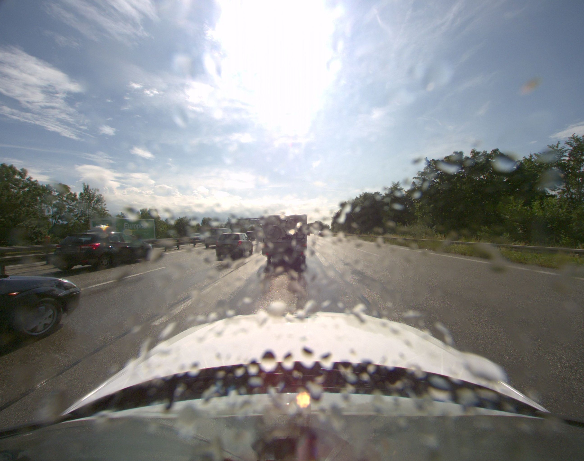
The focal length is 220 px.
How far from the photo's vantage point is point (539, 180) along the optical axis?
1750cm

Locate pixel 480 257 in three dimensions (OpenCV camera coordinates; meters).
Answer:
(9.95, 1.52, 11.79)

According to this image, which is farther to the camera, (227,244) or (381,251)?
(381,251)

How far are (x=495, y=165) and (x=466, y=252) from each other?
37.6 feet

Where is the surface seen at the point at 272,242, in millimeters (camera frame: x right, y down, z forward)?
(-1067, 603, 10093)

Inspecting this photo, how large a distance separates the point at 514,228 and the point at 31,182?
56.8 meters

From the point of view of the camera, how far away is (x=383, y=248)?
18.5 metres

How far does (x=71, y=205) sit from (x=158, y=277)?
42829 millimetres

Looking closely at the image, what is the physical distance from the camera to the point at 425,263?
9765 mm

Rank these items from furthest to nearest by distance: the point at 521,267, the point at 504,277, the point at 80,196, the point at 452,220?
the point at 80,196
the point at 452,220
the point at 521,267
the point at 504,277

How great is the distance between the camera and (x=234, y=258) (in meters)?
12.4

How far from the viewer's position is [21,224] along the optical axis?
26.4 m

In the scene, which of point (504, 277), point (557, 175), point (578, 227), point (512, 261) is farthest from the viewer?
point (557, 175)

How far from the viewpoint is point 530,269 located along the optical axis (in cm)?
817

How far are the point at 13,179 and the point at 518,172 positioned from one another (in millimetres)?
58282

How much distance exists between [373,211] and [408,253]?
2686cm

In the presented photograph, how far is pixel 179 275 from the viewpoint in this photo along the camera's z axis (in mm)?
7692

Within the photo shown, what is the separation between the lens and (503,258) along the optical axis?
35.4ft

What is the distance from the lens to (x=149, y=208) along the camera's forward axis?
61064mm

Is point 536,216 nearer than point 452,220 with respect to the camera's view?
Yes

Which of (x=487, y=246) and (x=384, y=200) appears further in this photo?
(x=384, y=200)

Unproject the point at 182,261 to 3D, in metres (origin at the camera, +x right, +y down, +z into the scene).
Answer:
(-5.98, 1.67, 11.51)

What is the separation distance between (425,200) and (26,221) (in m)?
48.2
